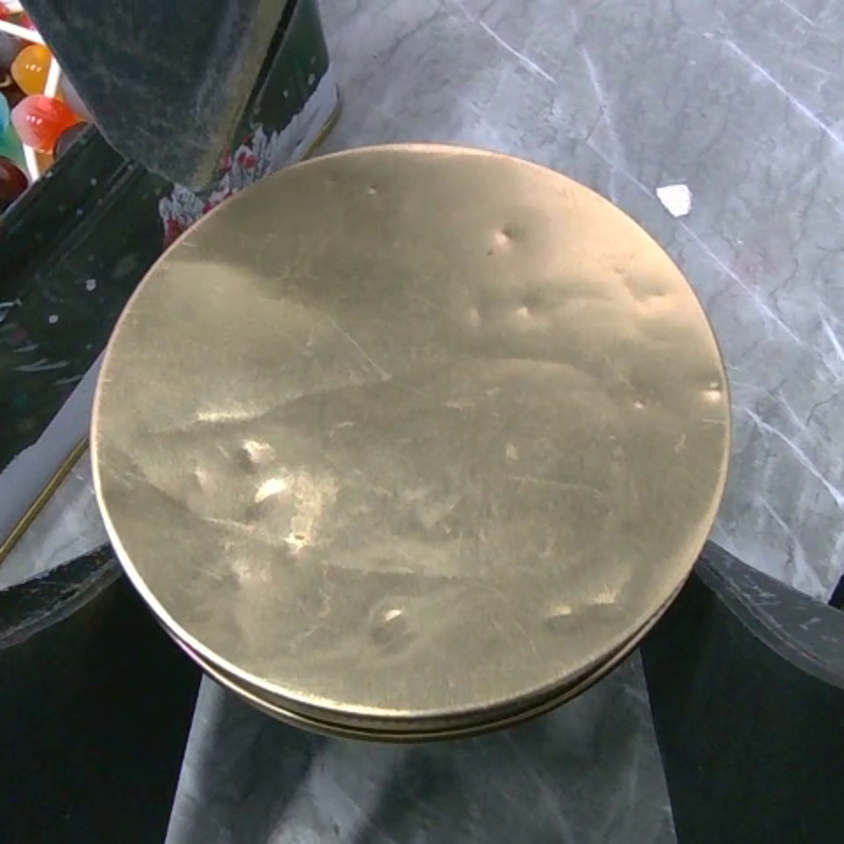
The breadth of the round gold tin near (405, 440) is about 80 mm.
